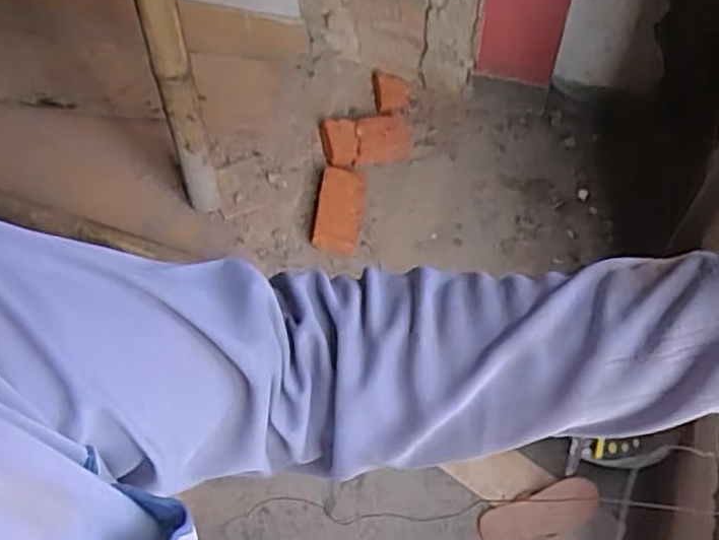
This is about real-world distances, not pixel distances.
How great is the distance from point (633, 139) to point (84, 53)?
138.0cm

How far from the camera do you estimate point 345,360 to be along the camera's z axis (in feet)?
1.034

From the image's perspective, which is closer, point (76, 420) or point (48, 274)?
point (76, 420)

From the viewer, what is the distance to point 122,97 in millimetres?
1896

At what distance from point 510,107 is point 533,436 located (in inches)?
67.25

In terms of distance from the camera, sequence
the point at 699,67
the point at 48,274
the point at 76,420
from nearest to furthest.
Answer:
the point at 76,420, the point at 48,274, the point at 699,67

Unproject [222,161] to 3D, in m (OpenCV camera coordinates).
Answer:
(-0.319, -0.239, 1.787)

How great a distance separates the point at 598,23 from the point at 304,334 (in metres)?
1.604

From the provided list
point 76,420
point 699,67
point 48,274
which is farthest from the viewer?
point 699,67

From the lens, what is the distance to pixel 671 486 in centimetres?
123.7

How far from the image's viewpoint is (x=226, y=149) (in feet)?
5.835

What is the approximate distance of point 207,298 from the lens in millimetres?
309

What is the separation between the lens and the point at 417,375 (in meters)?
0.306

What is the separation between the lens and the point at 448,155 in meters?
1.843

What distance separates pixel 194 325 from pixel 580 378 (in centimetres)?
15.1

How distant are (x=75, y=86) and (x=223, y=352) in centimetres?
184.3

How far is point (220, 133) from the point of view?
179.2cm

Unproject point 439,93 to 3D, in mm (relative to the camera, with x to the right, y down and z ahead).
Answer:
(206, -433, 1979)

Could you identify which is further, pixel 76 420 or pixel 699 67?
pixel 699 67

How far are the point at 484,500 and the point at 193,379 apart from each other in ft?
3.834

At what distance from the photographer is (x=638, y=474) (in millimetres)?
1267

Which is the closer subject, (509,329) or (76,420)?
(76,420)

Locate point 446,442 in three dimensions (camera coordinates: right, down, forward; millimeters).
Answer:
(39, 78, 317)
